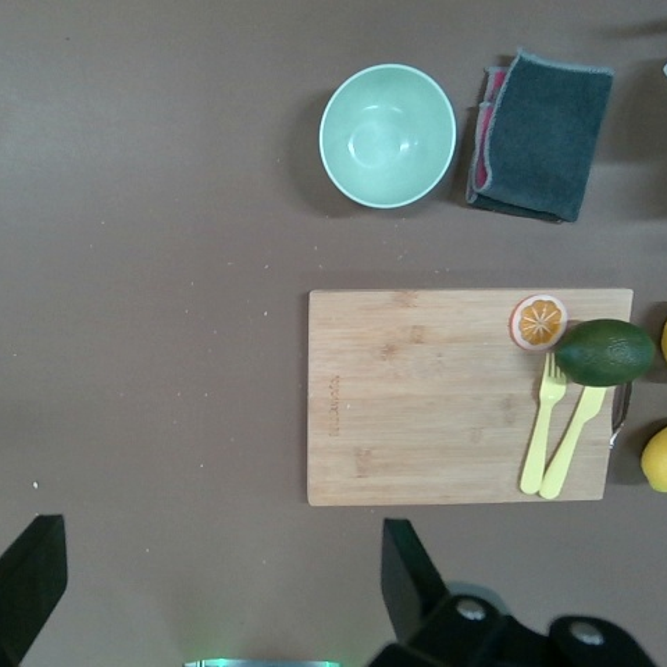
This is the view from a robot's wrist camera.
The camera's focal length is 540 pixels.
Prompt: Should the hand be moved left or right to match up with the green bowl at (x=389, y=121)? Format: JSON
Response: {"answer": "right"}

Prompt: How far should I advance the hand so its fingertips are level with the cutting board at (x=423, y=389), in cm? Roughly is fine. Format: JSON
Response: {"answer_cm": 40}

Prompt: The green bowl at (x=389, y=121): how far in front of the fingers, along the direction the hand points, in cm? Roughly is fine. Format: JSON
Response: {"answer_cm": 36}

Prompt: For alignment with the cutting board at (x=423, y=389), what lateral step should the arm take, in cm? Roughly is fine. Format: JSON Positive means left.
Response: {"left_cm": -18}

